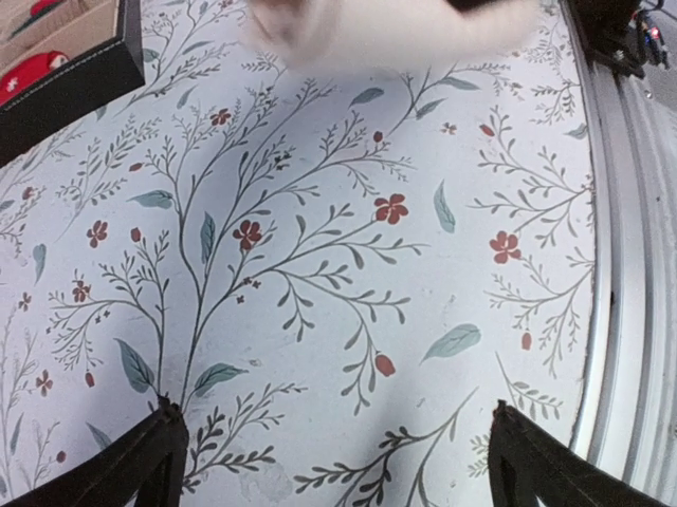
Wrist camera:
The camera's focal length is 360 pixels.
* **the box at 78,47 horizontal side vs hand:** Left.
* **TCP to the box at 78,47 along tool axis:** 0.21 meters.
